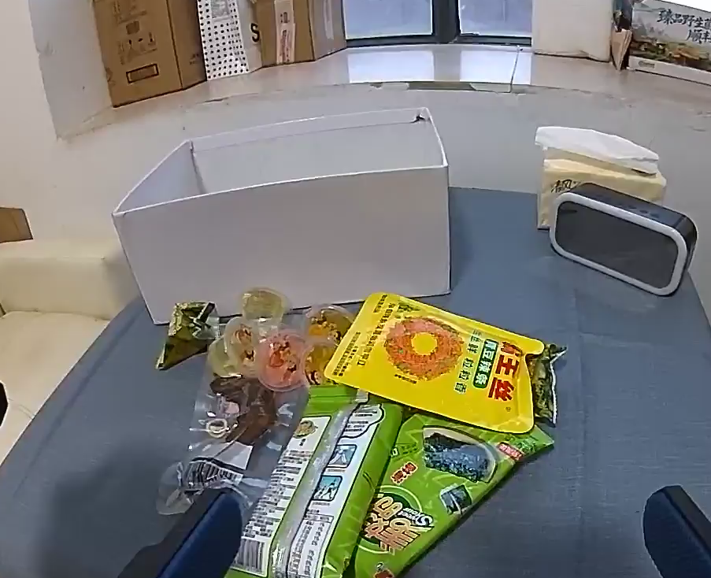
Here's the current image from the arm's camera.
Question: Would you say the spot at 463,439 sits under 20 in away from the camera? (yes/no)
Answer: Yes

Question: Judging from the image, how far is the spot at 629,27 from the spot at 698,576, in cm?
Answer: About 95 cm

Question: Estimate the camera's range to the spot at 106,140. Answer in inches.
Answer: About 33 in

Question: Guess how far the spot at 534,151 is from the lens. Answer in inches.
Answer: About 25 in

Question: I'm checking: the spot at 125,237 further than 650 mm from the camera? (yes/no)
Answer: No

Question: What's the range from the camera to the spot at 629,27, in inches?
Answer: About 28 in

